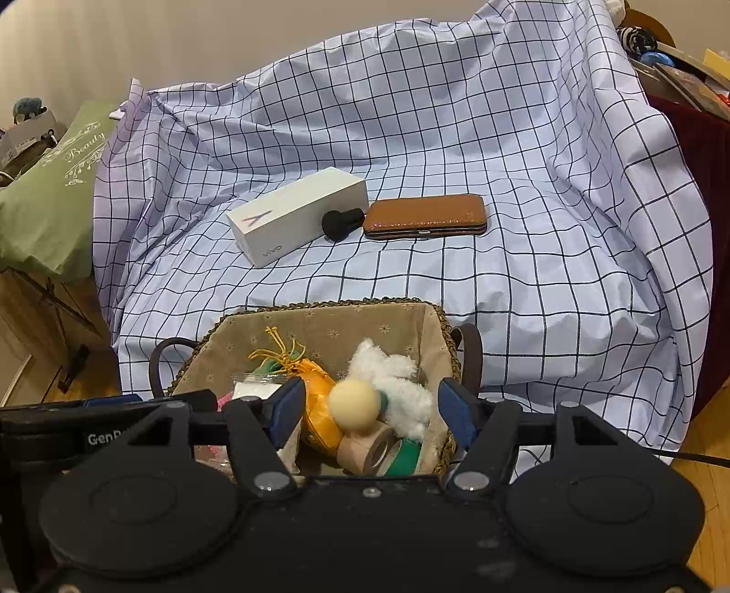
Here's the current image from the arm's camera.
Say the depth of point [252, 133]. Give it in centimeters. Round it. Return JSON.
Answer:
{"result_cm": 57}
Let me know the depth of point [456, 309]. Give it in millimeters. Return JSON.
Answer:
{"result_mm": 315}
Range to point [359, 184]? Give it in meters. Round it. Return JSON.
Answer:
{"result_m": 0.45}
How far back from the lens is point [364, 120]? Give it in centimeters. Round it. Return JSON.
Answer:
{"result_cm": 57}
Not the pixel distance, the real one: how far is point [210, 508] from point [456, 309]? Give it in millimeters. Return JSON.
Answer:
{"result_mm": 292}
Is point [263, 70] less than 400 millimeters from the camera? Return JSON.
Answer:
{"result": false}
